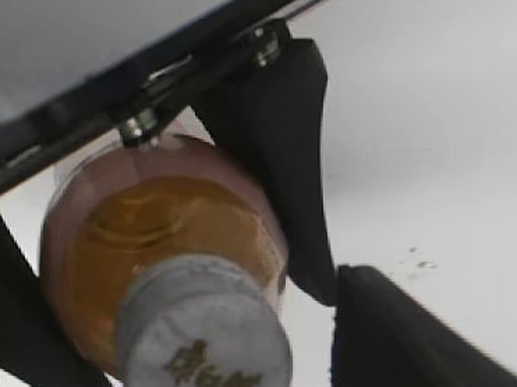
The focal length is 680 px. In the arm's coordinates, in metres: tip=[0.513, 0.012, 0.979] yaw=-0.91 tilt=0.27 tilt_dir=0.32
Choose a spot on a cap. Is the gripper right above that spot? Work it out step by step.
Cap: pixel (206, 351)
Where the gripper would land: (169, 322)
Offset right in the picture ≈ 0.005 m
Offset up in the picture ≈ 0.000 m
Picture right, in the arm's axes = (cos(yaw), sin(yaw)) = (cos(-0.91), sin(-0.91)) = (0.614, -0.790)
Picture up, in the arm's axes = (-sin(yaw), cos(yaw)) = (0.790, 0.614)
Move = offset right × picture right + offset up × picture up = 0.005 × (0.614, -0.790) + 0.000 × (0.790, 0.614) = (0.003, -0.004) m
New position = tip + move = (0.513, 0.012) + (0.003, -0.004) = (0.516, 0.008) m
Length of the move = √(0.003² + (-0.004)²) = 0.005 m
Lined up (within 0.02 m)? 0.005 < 0.02, so yes
